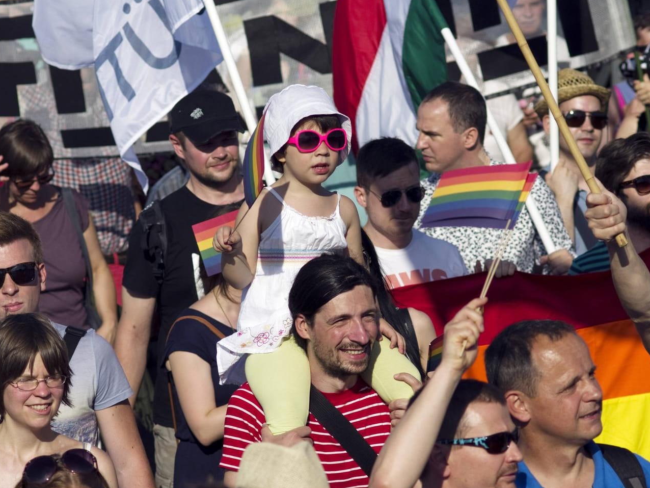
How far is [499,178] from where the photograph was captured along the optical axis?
10.6 meters

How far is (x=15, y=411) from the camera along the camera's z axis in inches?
312

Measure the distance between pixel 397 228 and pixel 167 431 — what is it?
1.44 metres

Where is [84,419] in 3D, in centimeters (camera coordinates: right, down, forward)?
(-85, 62, 859)

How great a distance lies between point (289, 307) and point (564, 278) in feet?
8.82

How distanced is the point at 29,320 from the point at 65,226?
4.63m

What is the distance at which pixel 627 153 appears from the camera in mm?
11302

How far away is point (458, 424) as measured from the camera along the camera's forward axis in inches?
270

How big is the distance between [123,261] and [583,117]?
379cm

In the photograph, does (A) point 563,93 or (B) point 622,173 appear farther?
(A) point 563,93

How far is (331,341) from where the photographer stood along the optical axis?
7984 mm

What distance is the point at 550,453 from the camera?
24.7ft

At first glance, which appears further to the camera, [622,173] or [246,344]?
[622,173]

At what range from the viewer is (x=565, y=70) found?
46.8ft

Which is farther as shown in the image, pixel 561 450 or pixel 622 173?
pixel 622 173

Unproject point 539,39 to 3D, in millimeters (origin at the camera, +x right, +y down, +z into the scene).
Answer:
(1342, -1283, 15204)

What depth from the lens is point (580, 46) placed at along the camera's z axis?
1496cm

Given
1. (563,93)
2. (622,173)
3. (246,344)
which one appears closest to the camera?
(246,344)

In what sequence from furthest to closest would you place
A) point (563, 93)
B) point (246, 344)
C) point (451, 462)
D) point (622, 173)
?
point (563, 93), point (622, 173), point (246, 344), point (451, 462)

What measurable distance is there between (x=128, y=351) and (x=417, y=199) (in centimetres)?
175

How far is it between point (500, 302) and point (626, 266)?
293cm

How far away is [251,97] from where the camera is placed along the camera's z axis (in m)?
14.9

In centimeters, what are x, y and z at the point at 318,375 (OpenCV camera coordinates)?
(-2, 44, 814)
